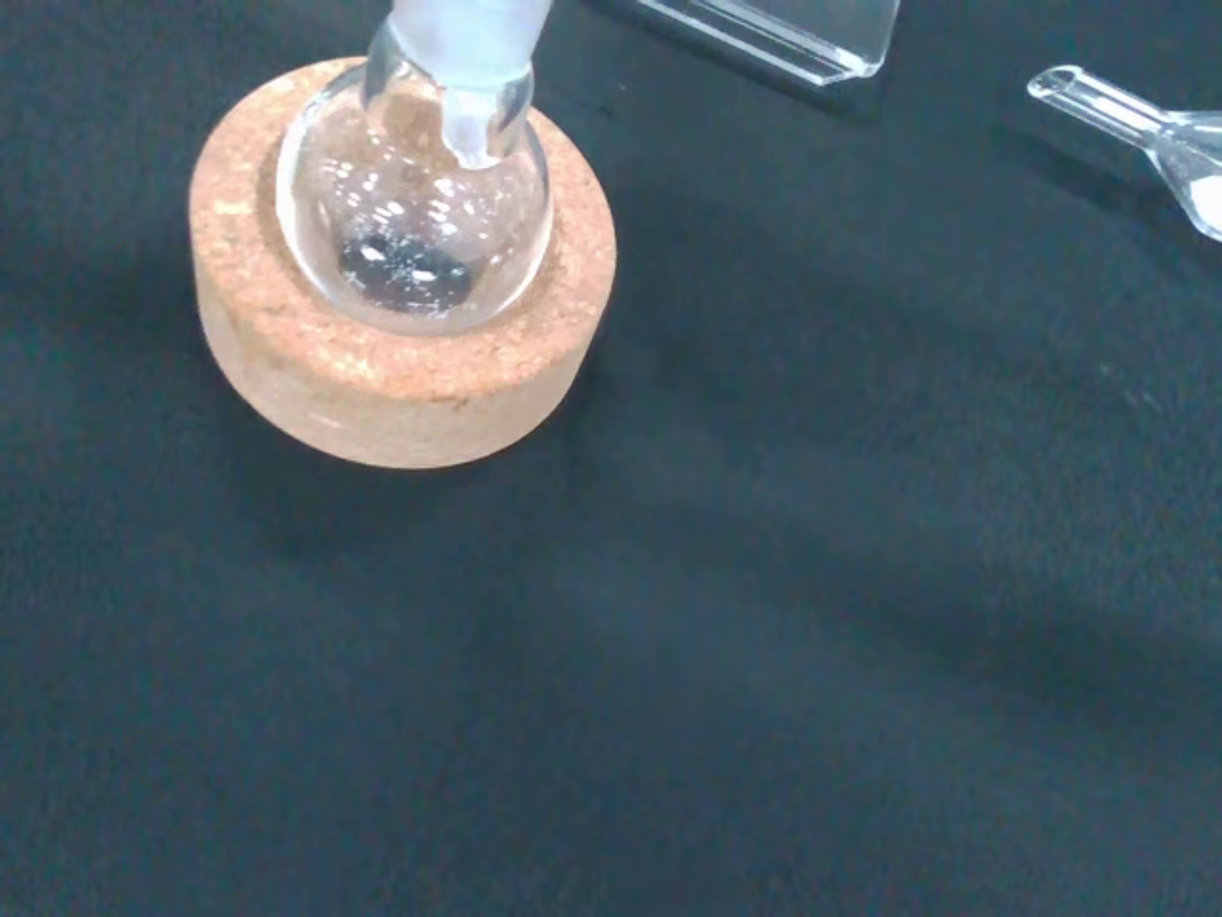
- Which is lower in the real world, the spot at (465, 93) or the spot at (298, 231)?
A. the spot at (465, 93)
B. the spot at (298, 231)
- B. the spot at (298, 231)
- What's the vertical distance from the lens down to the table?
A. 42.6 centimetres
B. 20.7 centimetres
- B. 20.7 centimetres
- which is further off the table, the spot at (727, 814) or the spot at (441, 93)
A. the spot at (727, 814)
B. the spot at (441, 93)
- B. the spot at (441, 93)
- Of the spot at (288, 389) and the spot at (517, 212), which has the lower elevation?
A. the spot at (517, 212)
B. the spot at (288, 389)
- B. the spot at (288, 389)
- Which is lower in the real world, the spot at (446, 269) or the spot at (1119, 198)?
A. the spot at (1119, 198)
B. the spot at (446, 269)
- A. the spot at (1119, 198)
